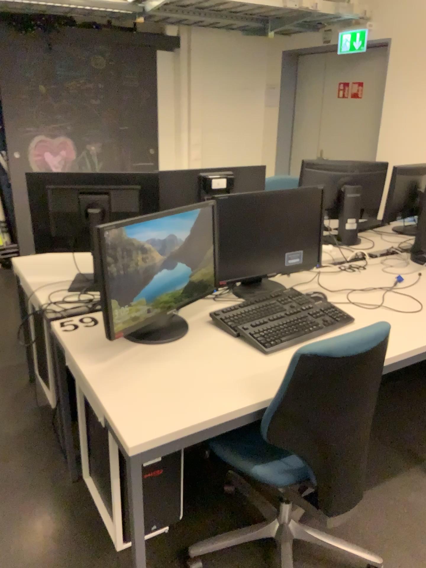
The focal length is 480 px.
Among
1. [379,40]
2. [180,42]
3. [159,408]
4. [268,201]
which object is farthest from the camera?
[180,42]

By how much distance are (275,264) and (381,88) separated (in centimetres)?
275

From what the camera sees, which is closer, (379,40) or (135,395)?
(135,395)

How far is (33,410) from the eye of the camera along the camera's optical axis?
2443 millimetres

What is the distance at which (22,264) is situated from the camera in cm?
231

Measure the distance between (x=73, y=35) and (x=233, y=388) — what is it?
387cm

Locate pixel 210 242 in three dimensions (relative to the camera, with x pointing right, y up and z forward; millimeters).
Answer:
(-5, 136, 1813)

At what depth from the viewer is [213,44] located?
4.77 meters

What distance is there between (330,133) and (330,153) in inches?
7.6

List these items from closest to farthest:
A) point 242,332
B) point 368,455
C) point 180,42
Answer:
point 242,332
point 368,455
point 180,42

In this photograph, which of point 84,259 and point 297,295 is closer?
point 297,295

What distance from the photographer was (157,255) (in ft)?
5.24

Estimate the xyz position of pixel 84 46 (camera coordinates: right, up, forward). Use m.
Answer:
(-1.13, 2.04, 4.22)

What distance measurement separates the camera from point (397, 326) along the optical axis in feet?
6.01

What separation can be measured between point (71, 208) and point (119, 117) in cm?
283

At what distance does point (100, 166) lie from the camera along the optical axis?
453 centimetres

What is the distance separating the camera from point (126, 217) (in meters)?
1.94

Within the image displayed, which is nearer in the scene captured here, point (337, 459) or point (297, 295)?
point (337, 459)

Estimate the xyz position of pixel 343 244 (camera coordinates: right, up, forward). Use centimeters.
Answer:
(77, 20, 279)

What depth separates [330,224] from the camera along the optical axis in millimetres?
2715

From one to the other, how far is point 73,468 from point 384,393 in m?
1.68

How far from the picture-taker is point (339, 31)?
4.05m

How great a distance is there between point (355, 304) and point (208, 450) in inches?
33.3
